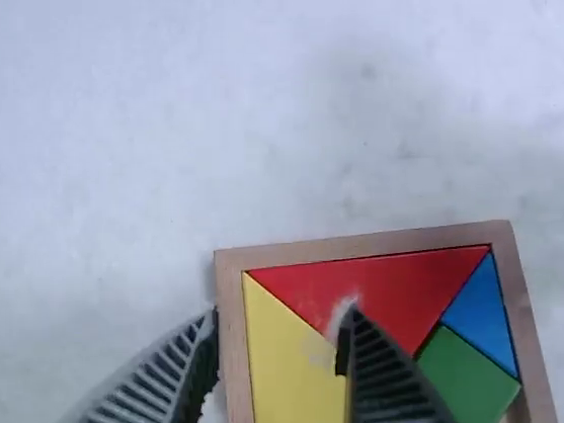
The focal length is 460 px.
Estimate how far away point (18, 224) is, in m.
0.191
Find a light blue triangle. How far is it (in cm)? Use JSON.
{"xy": [483, 310], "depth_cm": 17.1}
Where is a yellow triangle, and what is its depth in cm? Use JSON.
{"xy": [291, 395], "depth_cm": 16.6}
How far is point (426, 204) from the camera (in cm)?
18.9
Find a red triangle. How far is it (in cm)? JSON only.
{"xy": [376, 288], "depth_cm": 17.3}
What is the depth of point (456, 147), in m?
0.194
